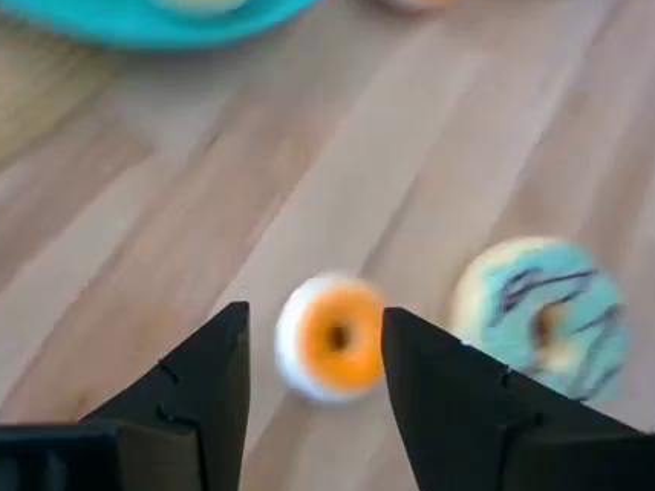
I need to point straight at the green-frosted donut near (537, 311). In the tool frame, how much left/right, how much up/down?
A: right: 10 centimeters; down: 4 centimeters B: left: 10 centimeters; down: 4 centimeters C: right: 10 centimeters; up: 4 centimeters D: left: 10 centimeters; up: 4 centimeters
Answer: A
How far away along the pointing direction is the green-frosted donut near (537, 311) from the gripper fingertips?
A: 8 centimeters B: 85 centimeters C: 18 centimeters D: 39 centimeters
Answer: A
